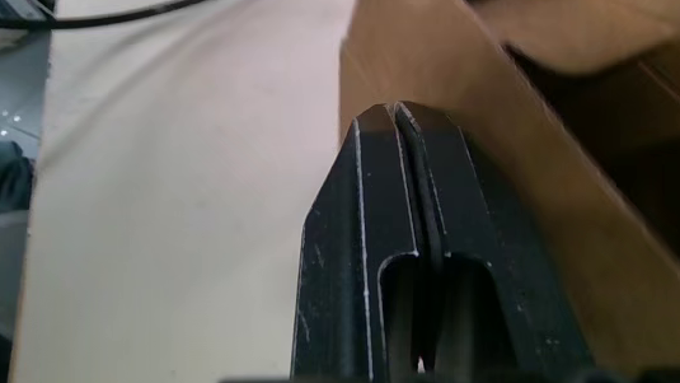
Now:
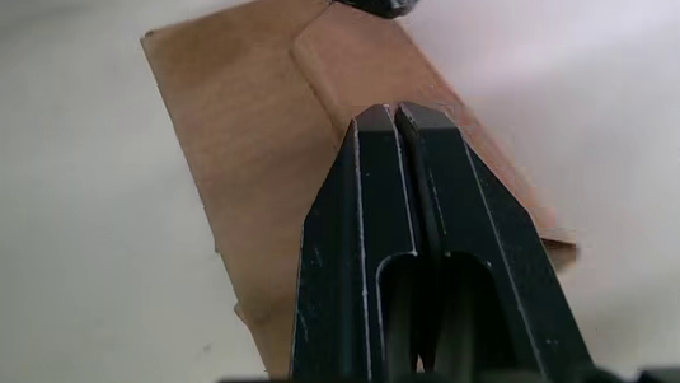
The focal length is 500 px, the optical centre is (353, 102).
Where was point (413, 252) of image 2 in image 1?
on the gripper
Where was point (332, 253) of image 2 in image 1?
on the gripper
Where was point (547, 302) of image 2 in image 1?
on the gripper
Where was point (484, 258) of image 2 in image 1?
on the gripper
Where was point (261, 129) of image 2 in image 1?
hidden
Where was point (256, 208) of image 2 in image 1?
hidden
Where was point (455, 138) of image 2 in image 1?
on the gripper
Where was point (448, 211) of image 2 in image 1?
on the gripper
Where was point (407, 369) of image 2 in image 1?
on the gripper
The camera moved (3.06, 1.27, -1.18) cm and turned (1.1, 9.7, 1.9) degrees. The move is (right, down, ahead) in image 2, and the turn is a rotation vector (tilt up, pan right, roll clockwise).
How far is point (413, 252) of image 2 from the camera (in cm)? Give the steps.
Same point in image 1: it moves with the camera, so can't triangulate
Depth ~ 6.1 cm
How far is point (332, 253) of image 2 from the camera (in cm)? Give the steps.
Same point in image 1: it moves with the camera, so can't triangulate
Depth ~ 6.1 cm
